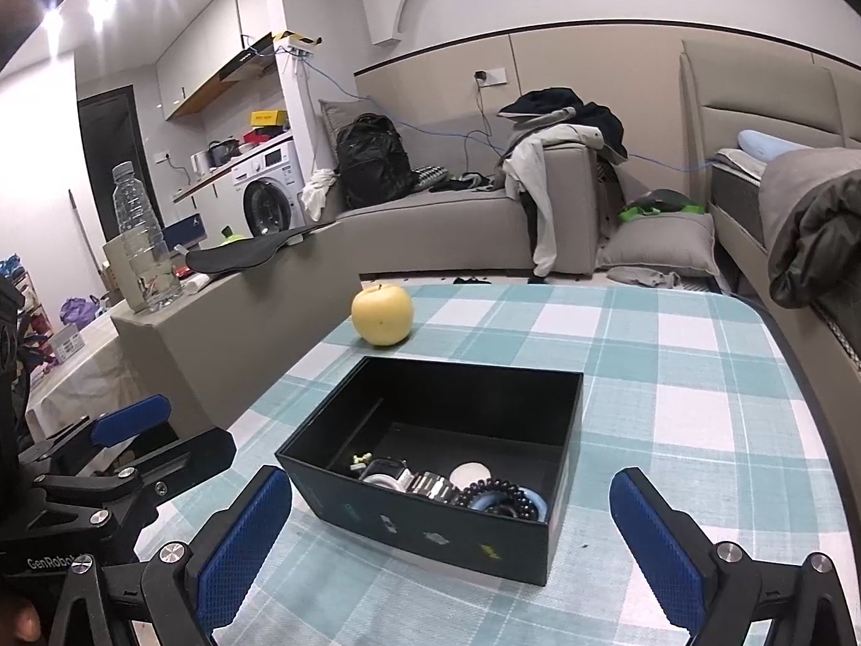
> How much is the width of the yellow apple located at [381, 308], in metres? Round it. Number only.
0.07
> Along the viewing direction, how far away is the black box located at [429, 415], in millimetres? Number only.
312
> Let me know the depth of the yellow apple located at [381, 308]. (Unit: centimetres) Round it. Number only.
42
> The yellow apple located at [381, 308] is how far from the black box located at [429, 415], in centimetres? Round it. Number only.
17
